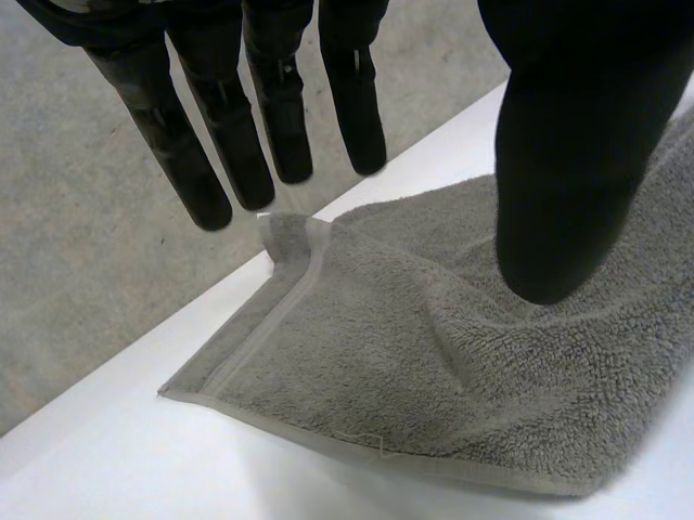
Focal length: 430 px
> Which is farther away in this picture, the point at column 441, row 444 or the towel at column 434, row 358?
The towel at column 434, row 358 is more distant.
